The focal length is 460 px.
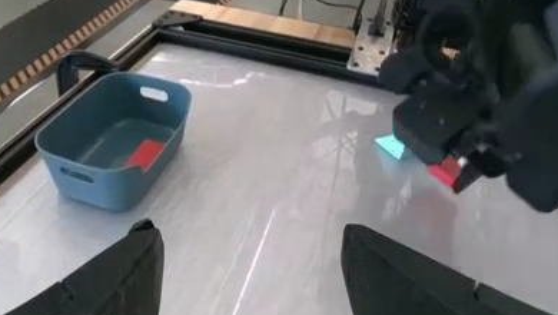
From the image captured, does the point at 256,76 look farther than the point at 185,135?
Yes

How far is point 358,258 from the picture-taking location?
3.92 inches

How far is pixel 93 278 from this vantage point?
0.236 ft

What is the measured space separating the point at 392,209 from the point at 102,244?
27.8cm

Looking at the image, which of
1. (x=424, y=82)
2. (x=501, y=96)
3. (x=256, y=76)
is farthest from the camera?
(x=256, y=76)

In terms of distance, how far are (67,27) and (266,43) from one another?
2.23 meters

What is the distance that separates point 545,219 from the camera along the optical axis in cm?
48.7

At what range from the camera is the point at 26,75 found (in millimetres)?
2104

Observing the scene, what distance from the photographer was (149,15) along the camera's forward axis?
2.73m

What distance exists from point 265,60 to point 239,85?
0.253 ft

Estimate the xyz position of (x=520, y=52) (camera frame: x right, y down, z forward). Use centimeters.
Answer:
(13.7, -6.1, 28.8)

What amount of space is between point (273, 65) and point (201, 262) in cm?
36.0

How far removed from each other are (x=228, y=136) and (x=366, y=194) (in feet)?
0.54

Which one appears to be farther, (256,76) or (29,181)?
(256,76)

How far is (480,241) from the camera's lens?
45.3 cm

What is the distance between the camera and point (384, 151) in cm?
54.3

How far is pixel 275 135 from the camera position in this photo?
1.775 feet

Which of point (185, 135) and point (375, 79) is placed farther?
point (375, 79)

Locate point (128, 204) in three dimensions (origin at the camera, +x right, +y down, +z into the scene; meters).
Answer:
(-0.140, 0.043, 0.414)

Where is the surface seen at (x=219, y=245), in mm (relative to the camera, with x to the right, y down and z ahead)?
(-53, 78, 407)

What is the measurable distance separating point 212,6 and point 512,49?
601 mm

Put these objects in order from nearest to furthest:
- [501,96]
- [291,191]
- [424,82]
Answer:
[501,96] < [424,82] < [291,191]

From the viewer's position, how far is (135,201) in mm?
422
